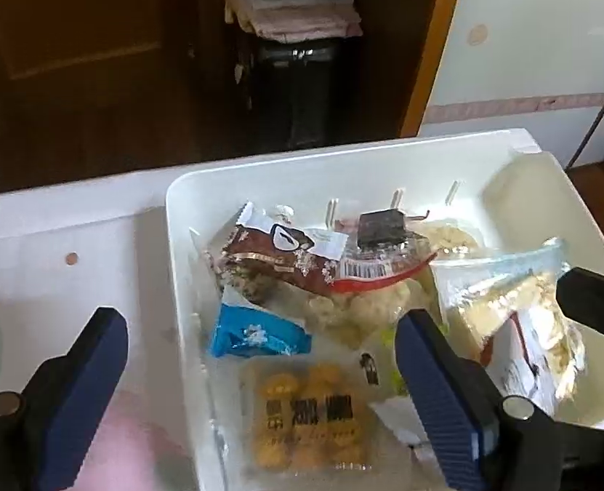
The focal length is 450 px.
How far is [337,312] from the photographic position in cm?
32.1

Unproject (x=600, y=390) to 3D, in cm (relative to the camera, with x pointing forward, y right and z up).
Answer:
(29.0, 24.4, -12.3)

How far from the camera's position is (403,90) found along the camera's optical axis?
897 millimetres

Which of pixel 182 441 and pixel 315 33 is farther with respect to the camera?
pixel 315 33

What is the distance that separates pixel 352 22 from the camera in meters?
0.974

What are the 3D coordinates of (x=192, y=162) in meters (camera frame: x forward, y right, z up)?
(1.294, -0.325, 0.246)

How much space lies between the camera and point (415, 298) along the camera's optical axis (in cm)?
32.4

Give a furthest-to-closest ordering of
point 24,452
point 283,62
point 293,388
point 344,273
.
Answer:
point 283,62
point 344,273
point 293,388
point 24,452

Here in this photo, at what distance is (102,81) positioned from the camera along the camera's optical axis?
52.15 inches

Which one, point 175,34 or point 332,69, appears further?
point 175,34

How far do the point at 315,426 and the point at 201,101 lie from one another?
1.365 meters

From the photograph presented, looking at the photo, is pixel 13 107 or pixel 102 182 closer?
pixel 102 182

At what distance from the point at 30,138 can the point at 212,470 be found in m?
1.472

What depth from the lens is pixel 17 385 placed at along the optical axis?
0.288m

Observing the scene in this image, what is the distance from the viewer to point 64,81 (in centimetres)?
127.2

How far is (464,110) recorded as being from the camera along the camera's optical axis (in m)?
0.993

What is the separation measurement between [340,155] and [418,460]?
22.3cm

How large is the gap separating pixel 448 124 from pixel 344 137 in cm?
34.0

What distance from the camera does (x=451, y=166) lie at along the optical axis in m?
0.365

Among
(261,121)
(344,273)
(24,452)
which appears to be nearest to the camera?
(24,452)

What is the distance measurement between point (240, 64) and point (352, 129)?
1.195 ft

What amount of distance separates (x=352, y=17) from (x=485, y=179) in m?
0.758

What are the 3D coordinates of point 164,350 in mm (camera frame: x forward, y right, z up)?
(321, -102, -81)
